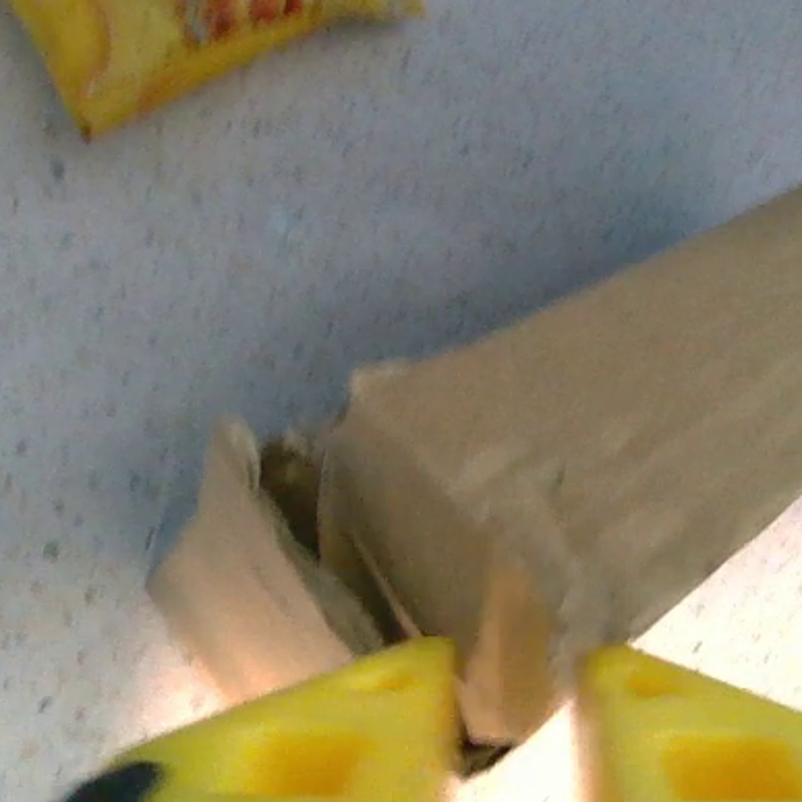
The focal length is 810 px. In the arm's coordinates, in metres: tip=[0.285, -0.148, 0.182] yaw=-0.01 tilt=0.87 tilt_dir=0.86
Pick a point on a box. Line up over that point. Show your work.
Box: pixel (537, 483)
Going straight down, the gripper lands at: (514, 684)
Error right in the picture ≈ 0.003 m
Error up in the picture ≈ 0.023 m
Picture right, in the arm's axes = (cos(yaw), sin(yaw)) = (cos(-0.01), sin(-0.01)) = (1.000, -0.010)
Picture up, in the arm's axes = (-sin(yaw), cos(yaw)) = (0.010, 1.000)
Move = error right · picture right + error up · picture up = 0.003 · (1.000, -0.010) + 0.023 · (0.010, 1.000) = (0.003, 0.023) m
Goal = tip + move = (0.285, -0.148) + (0.003, 0.023) = (0.288, -0.125) m
Distance to move = √(0.003² + 0.023²) = 0.023 m
Already lined up (within 0.02 m)? 0.023 ≥ 0.02, so no
